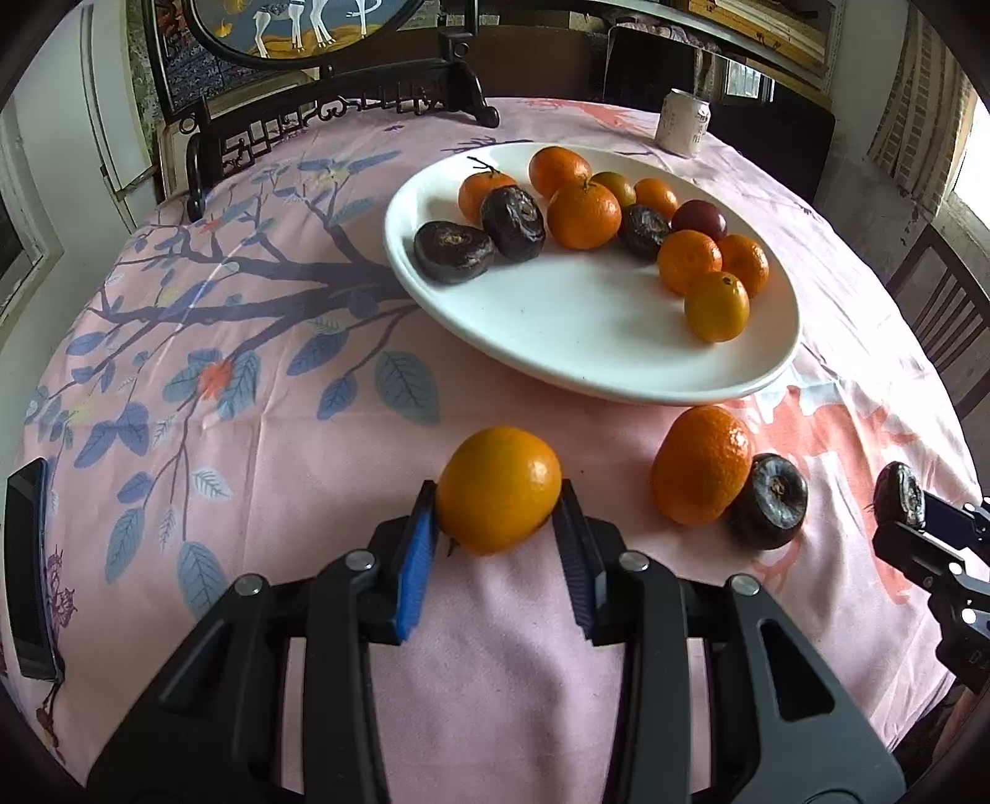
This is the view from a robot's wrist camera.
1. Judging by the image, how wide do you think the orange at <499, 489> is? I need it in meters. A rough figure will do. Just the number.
0.03
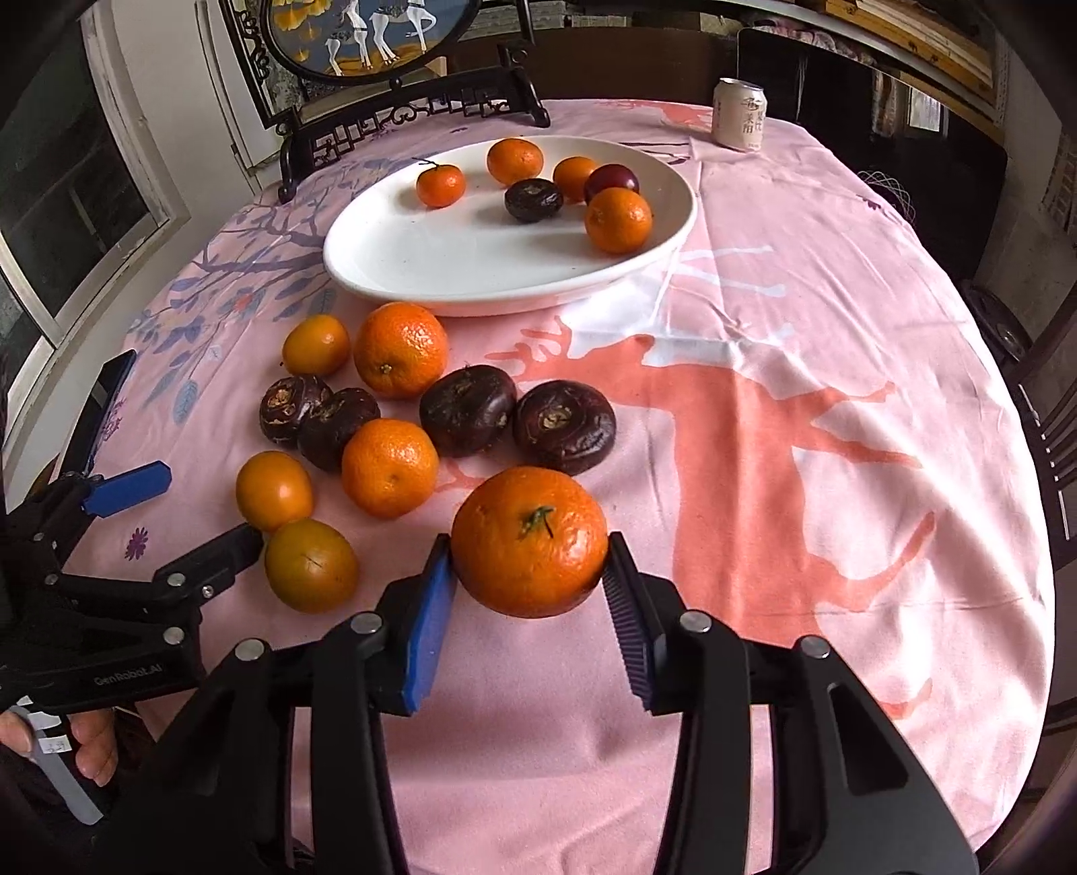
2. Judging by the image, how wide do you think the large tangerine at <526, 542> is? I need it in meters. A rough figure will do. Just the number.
0.04
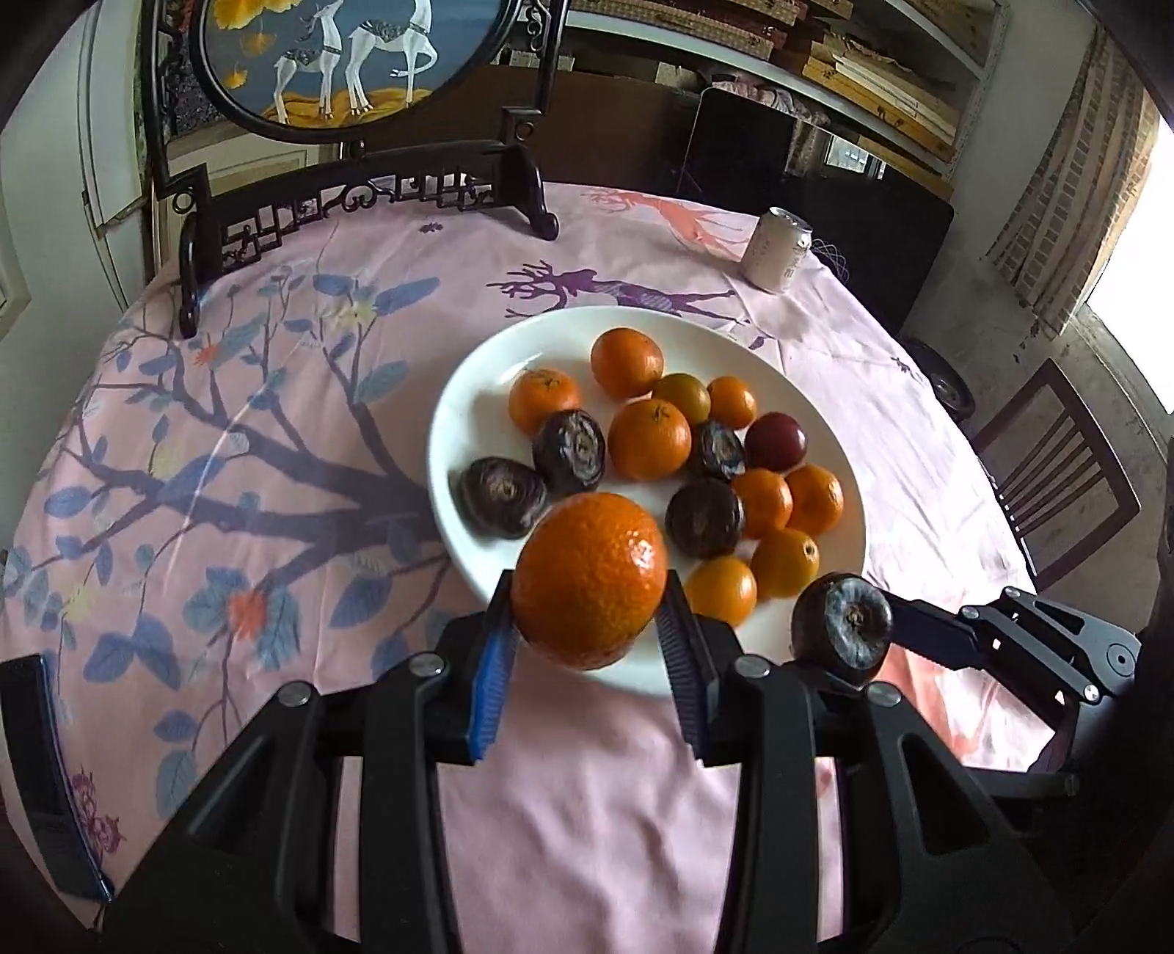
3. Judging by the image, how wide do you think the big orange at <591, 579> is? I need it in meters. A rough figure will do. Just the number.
0.03
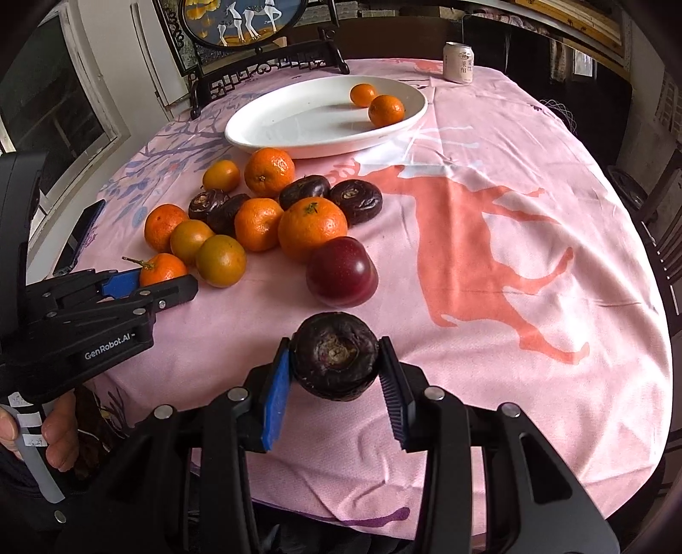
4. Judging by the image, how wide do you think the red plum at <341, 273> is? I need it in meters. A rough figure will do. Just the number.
0.04
